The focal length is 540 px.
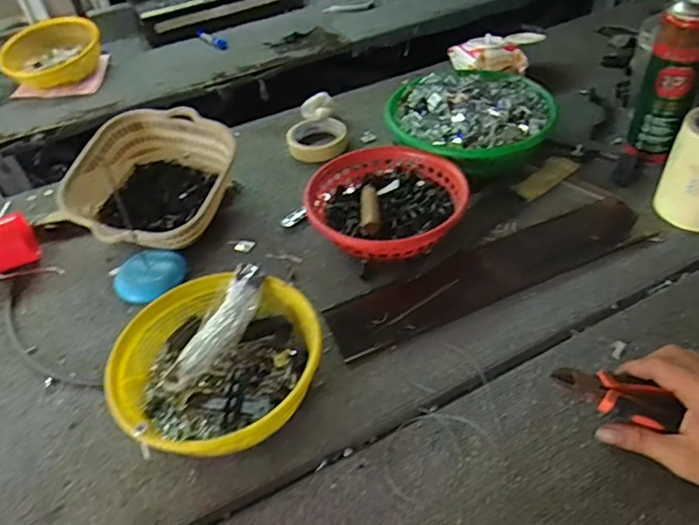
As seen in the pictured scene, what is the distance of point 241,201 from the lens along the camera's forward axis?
2.627 feet

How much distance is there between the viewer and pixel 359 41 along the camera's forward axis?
169.1 centimetres

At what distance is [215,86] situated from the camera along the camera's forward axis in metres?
1.404

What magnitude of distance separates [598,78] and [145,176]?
77.4cm

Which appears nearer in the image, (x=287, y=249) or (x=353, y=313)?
(x=353, y=313)

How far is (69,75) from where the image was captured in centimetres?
142.9

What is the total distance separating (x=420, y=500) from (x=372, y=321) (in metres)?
0.196

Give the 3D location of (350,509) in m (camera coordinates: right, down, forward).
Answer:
(0.001, 0.208, 0.458)

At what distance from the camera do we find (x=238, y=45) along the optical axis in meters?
1.604

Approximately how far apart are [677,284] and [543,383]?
21.9 centimetres

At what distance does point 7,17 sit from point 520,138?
1.616m

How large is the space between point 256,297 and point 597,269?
38.7 cm

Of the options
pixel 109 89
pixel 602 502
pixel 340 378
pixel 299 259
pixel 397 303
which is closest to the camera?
pixel 602 502

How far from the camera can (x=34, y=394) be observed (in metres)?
0.568

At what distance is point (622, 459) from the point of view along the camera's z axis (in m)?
0.471

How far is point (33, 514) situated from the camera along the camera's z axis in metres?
0.478

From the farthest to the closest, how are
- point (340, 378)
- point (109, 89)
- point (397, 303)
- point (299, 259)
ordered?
1. point (109, 89)
2. point (299, 259)
3. point (397, 303)
4. point (340, 378)

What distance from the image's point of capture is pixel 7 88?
1456 mm

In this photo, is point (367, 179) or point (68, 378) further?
point (367, 179)

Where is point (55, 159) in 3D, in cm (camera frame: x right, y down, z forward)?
(-94.7, -33.0, 174.9)

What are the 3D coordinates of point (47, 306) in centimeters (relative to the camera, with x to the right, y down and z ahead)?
(-36.9, 5.3, 66.5)

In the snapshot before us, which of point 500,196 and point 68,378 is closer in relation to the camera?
point 68,378

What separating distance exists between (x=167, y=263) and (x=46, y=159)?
131.4 cm
